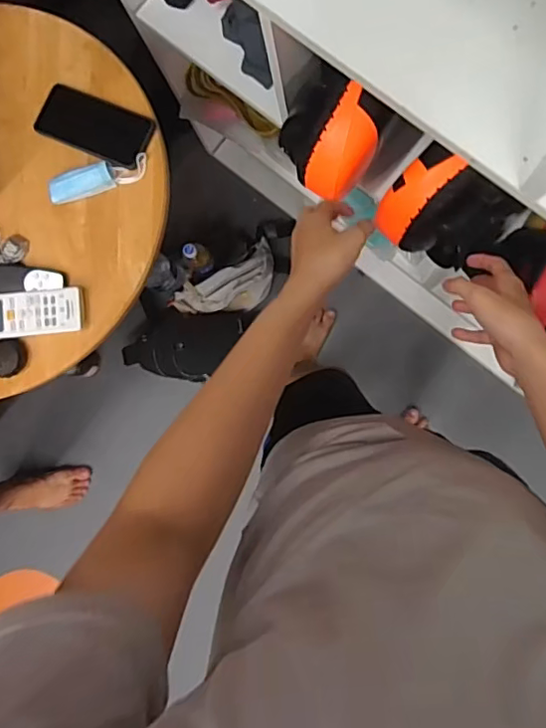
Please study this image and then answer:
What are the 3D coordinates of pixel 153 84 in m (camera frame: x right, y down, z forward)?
(-0.317, -0.759, 1.422)

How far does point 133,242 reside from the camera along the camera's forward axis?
30.72 inches

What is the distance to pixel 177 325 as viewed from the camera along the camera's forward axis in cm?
146.7

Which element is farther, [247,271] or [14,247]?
[247,271]

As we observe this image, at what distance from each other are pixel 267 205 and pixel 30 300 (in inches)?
36.78

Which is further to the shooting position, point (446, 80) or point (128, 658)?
point (446, 80)

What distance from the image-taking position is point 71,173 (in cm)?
77.1

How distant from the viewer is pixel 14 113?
0.81 metres

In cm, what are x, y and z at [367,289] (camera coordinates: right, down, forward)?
(25.6, -21.4, 147.3)

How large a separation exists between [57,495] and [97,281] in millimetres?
982

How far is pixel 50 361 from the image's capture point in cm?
79.6

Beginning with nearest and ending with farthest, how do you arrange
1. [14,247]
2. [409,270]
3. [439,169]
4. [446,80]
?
[446,80]
[439,169]
[14,247]
[409,270]

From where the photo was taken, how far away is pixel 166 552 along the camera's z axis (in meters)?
0.39

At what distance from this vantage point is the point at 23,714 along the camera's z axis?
262 mm

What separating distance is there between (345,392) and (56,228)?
505 millimetres

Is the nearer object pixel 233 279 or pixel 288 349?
pixel 288 349

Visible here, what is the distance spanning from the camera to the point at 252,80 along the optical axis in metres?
0.87

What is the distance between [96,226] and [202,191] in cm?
85.0

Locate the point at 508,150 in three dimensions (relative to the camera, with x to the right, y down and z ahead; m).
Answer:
(0.245, -0.225, 0.543)

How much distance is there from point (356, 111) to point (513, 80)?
19.3cm

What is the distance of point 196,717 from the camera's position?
230 mm

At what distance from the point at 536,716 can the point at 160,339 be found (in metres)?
1.30

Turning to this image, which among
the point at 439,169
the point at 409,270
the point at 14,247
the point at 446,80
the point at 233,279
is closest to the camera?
the point at 446,80
